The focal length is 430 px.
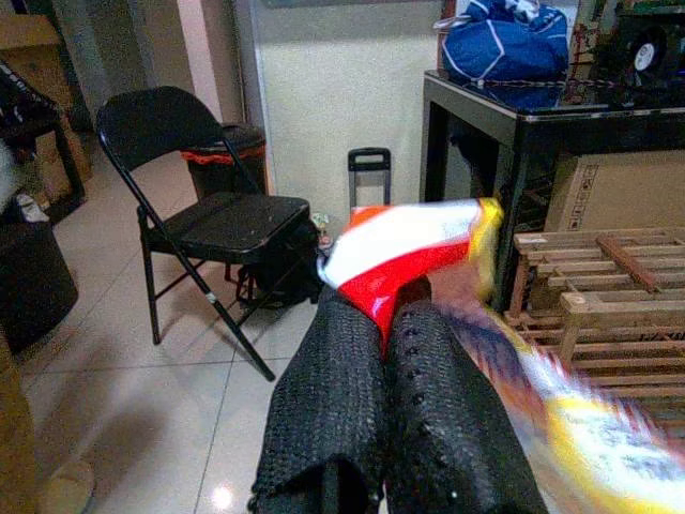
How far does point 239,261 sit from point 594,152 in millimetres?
777

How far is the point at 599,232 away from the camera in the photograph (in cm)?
83.5

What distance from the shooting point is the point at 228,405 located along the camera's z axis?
106.0cm

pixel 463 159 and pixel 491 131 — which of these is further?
pixel 463 159

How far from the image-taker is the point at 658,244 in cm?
80.8

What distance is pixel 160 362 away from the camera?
3.926ft

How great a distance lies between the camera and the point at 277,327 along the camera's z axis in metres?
1.316

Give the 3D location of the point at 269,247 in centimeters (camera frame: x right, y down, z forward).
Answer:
(-17.7, -1.2, 104.4)

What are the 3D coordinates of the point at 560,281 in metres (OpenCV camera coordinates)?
(0.360, 0.047, 0.708)

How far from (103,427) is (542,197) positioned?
3.667 ft

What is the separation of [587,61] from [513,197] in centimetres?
79.1

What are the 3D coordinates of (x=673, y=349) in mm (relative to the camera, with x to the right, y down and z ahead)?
(658, 192, 848)

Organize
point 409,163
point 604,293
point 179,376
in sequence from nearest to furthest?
point 604,293, point 179,376, point 409,163

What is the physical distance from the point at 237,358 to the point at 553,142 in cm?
94.1

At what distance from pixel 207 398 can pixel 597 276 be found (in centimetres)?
91.0

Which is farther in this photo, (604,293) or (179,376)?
(179,376)

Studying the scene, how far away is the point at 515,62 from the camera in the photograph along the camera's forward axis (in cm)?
100.5

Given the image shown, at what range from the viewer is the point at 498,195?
0.954 m

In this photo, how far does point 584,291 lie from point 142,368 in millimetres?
1091

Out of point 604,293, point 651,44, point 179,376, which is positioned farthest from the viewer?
point 179,376

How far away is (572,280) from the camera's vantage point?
70.8cm

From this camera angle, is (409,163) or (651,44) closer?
(651,44)

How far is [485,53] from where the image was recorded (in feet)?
3.350
